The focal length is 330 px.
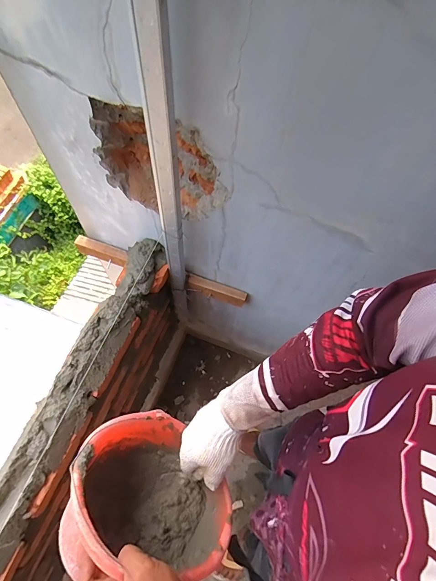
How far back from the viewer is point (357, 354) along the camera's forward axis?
38.4 cm

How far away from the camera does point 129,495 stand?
1.789 ft

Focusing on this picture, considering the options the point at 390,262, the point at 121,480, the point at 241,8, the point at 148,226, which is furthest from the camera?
the point at 148,226

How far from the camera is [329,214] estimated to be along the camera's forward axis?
0.552 metres

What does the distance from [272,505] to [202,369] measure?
3.144 feet

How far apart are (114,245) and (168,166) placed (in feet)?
1.628

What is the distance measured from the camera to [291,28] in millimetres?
337

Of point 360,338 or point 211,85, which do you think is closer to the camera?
point 360,338

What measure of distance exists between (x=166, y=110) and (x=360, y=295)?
34.2cm

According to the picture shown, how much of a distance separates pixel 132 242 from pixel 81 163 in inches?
10.30

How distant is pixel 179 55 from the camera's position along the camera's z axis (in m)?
0.409

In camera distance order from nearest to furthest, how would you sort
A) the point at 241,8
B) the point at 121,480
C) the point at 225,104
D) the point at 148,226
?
the point at 241,8 < the point at 225,104 < the point at 121,480 < the point at 148,226

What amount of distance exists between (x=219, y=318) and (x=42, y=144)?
29.40 inches

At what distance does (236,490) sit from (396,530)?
3.898 feet

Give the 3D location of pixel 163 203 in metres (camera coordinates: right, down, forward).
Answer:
(-0.099, -0.160, 0.600)

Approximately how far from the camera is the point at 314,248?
65.0 cm

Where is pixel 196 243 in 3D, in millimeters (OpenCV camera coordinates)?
(-52, -111, 779)

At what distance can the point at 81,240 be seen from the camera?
0.951 metres

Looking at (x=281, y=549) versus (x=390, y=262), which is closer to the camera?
(x=281, y=549)

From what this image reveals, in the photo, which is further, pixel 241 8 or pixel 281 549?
pixel 281 549

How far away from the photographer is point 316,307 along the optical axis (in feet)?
2.767

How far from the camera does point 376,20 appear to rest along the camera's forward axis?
0.310 metres

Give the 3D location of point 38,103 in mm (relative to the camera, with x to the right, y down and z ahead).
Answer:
(-311, -324, 568)
